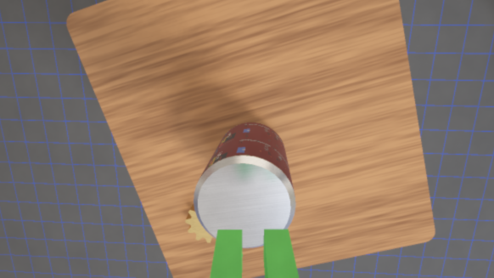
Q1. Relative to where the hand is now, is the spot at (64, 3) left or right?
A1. For the spot at (64, 3), it's left.

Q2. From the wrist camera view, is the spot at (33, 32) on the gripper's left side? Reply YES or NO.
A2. YES

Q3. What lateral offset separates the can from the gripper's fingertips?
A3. My estimate is 0.004 metres left.

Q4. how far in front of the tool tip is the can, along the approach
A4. 0.048 metres more.

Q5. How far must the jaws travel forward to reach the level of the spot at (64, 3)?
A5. Looks like 0.179 metres.

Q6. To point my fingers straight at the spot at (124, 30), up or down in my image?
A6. Direction: up.

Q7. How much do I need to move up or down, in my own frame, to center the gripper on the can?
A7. Shift 0.005 metres up to line up.

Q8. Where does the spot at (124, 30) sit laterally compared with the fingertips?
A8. 0.129 metres left, approximately.

